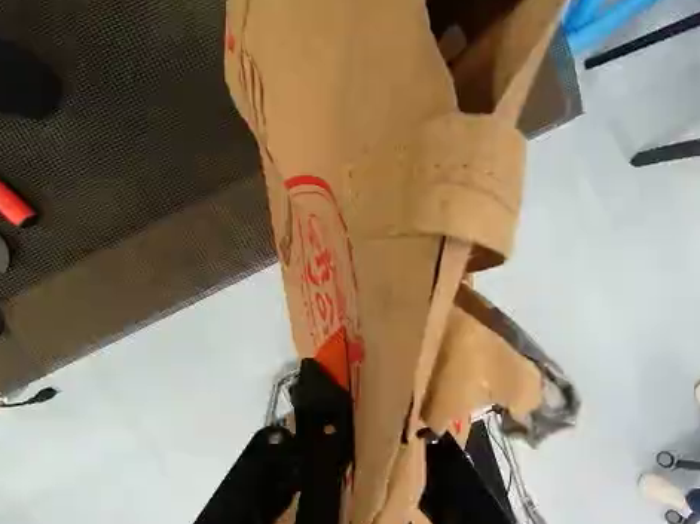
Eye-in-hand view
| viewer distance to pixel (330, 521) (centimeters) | 9.2 |
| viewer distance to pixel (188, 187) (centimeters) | 47.2 |
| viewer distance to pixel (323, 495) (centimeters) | 9.9 |
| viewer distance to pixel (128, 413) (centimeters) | 119.2 |
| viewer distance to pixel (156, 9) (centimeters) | 43.0 |
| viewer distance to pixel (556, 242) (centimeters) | 123.6 |
